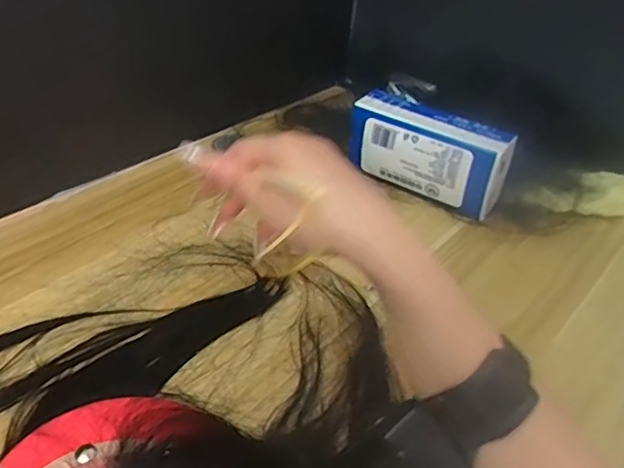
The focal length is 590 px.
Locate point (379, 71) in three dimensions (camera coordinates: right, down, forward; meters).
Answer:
(0.107, -0.260, 0.954)

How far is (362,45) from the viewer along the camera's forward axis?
0.95 meters

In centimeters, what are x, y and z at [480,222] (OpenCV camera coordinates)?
(19.1, -1.3, 67.7)

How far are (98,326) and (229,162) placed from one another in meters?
0.23

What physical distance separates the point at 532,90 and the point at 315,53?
447 millimetres

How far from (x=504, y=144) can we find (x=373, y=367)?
0.29m

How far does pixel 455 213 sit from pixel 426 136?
9.8 centimetres

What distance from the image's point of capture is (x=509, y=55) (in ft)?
2.21

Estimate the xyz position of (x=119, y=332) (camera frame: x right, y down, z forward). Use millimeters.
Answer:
(-166, 85, 500)

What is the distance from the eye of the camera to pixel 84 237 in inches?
23.32

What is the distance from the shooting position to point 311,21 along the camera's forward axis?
3.321 ft

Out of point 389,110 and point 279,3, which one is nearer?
point 389,110

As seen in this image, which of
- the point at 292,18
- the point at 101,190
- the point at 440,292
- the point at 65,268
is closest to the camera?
the point at 440,292

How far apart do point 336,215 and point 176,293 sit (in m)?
0.27

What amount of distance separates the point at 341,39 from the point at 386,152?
0.37 m

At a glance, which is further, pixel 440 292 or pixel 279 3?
pixel 279 3

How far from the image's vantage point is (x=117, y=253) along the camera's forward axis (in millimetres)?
577

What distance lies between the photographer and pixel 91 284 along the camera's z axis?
1.774 feet

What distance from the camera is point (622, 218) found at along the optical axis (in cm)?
68.3

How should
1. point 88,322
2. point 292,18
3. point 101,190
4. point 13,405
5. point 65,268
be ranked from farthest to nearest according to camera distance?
point 292,18, point 101,190, point 65,268, point 88,322, point 13,405

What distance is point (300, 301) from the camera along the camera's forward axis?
1.775 ft

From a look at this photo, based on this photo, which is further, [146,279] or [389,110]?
[389,110]

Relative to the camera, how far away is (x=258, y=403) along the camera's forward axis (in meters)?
0.45
